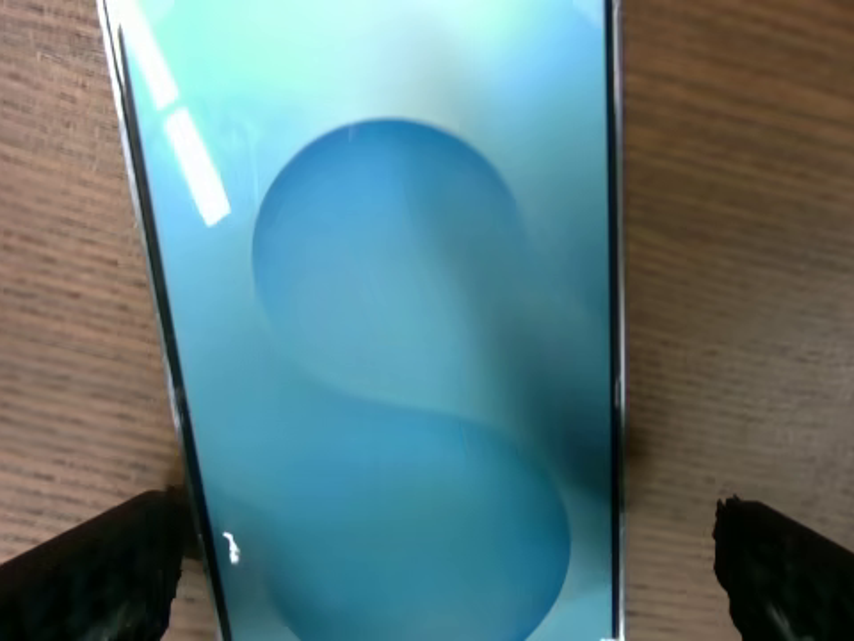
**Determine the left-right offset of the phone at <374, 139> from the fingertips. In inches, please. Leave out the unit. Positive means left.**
+0.5

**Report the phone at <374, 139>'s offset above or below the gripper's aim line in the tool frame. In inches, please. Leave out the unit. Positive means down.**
-2.3

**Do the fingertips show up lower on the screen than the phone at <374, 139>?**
yes

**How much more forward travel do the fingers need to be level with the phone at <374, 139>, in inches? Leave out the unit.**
0.8

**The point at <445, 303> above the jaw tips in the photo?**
yes

